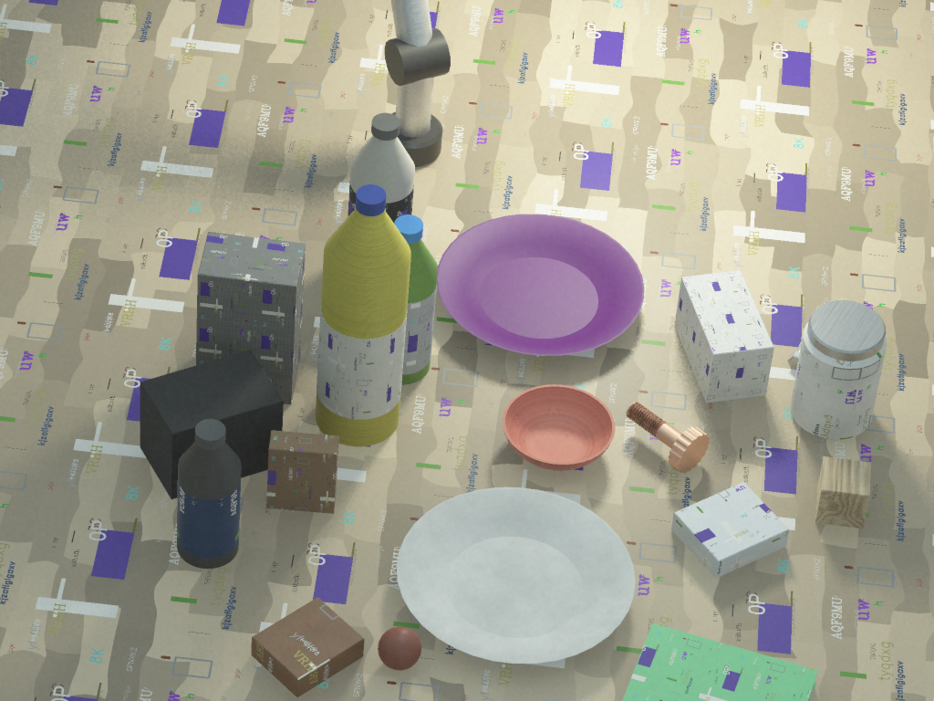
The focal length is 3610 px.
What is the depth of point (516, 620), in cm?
358.7
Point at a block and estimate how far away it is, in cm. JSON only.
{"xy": [843, 492], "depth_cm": 368.2}
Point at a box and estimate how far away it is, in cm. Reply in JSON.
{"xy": [307, 647], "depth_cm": 351.1}
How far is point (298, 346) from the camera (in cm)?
379.4
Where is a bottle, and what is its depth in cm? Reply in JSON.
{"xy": [208, 498], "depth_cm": 354.5}
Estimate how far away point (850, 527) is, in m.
3.715
